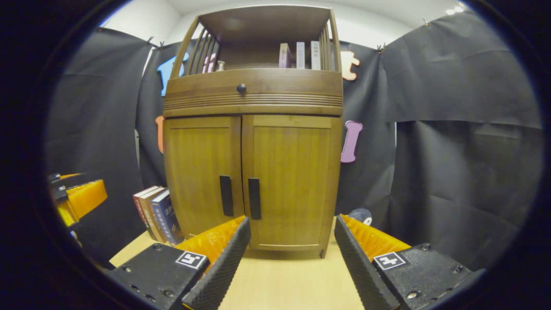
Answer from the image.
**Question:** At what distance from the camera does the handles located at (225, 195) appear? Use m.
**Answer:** Looks like 0.457 m.

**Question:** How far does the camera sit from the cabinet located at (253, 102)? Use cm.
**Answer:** Somewhere near 43.8 cm.

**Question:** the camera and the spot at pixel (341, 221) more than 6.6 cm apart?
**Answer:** yes

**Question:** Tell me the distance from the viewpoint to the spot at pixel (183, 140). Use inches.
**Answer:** It's 18.6 in away.

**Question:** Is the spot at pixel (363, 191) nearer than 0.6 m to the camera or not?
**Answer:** no

